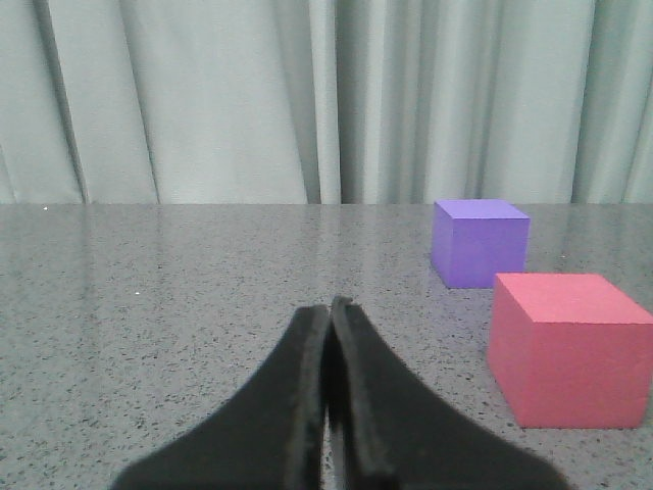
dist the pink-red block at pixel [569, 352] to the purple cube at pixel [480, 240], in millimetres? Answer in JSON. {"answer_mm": 166}
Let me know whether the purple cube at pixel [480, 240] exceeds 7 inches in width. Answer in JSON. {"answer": false}
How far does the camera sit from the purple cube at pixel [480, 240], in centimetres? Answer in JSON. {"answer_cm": 39.9}
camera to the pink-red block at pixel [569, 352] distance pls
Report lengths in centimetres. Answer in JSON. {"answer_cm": 24.0}
